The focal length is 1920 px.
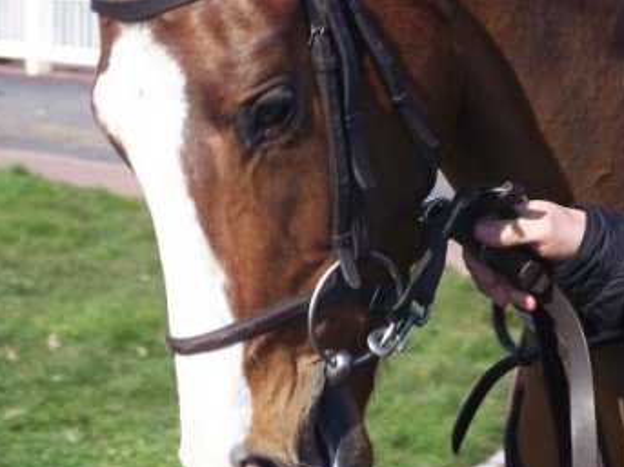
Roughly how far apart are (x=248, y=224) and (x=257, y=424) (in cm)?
27

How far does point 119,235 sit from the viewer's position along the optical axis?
9.73m

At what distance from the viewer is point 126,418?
6645 millimetres

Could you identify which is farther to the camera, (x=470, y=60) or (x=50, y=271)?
(x=50, y=271)

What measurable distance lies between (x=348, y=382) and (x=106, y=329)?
5.10m

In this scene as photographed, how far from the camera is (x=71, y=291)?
850 centimetres

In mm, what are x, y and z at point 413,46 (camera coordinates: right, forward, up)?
(147, 2777, 271)

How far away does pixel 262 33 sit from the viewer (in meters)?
2.63

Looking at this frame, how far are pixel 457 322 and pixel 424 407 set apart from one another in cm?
132

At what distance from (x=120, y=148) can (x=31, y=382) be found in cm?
449

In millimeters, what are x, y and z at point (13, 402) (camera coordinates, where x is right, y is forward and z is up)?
(-1054, 6810, -597)

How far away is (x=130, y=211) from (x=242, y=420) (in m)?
7.79

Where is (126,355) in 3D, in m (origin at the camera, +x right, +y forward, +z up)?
(-0.72, 7.49, -0.47)

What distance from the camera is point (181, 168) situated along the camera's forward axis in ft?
8.54

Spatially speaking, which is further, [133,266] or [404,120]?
[133,266]

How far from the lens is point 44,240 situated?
375 inches

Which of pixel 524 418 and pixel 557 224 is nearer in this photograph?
pixel 557 224

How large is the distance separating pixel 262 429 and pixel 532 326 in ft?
2.03

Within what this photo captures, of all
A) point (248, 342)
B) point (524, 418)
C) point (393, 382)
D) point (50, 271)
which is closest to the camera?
point (248, 342)

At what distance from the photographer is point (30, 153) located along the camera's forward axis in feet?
42.1

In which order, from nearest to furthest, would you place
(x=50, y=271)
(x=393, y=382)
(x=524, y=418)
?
(x=524, y=418) < (x=393, y=382) < (x=50, y=271)

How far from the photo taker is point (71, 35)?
17.3 meters

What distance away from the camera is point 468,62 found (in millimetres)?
2864
